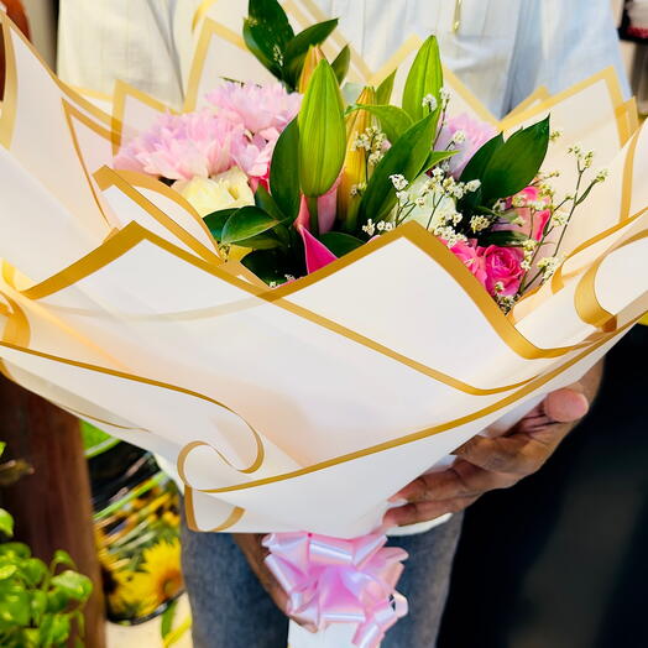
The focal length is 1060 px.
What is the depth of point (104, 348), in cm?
75.1
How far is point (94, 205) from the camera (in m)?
0.782
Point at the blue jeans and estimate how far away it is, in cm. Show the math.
Pixel: (268, 628)
Edges: (189, 596), (449, 581)
Size in the image = sqrt((449 - 189)^2 + (596 - 581)^2) = 260 px
True size: about 30.2 cm
Depth = focal length * true size / size in the image = 1060 * 30.2 / 260 = 123.1 cm
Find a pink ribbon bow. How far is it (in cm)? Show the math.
Pixel: (339, 581)
Edges: (264, 544), (406, 610)
Size in the image = sqrt((406 - 264)^2 + (610 - 544)^2) = 157 px
True size: about 13.7 cm
Depth = focal length * true size / size in the image = 1060 * 13.7 / 157 = 92.5 cm
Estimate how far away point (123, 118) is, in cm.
91.6
